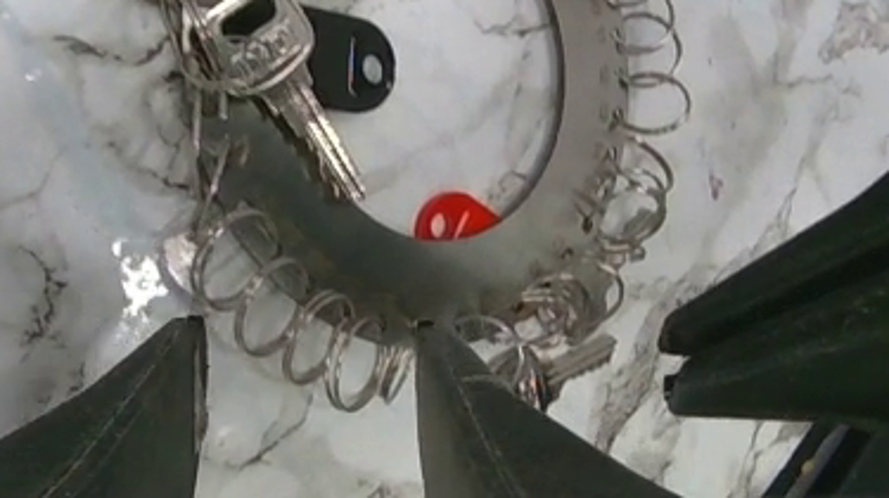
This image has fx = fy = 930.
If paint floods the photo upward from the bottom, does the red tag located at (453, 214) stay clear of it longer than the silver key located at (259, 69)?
no
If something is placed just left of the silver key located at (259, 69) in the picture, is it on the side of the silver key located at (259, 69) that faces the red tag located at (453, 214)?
no
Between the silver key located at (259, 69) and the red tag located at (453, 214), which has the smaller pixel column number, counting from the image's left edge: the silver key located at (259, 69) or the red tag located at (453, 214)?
the silver key
